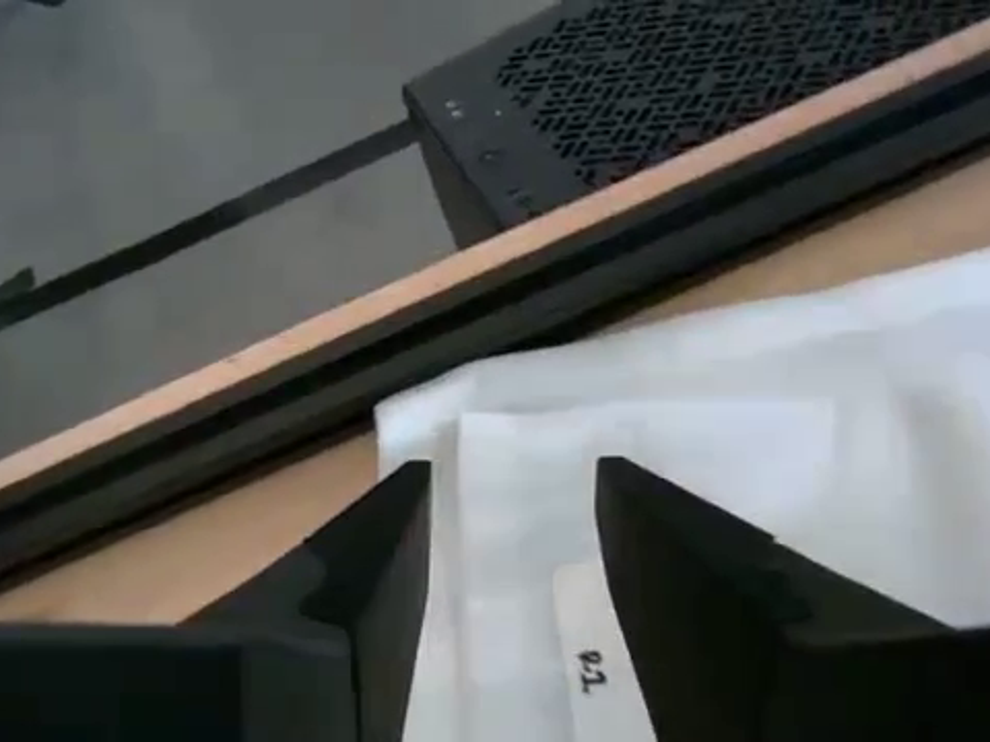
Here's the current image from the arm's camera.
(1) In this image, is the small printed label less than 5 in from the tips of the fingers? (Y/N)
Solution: Y.
